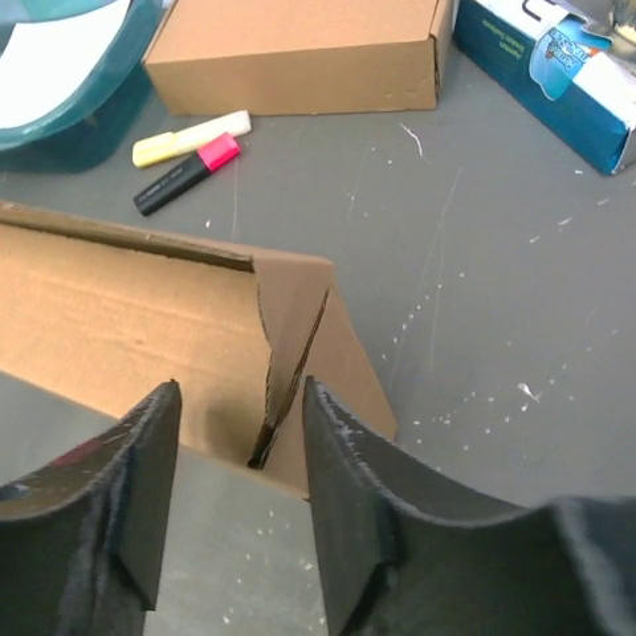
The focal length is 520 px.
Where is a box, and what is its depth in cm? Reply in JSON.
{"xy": [223, 56], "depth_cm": 43.8}
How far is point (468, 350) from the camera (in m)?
0.323
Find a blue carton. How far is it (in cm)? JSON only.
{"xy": [603, 96], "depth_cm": 32.4}
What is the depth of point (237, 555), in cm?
31.3
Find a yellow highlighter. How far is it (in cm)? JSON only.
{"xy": [164, 146], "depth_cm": 48.4}
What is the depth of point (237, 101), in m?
0.475
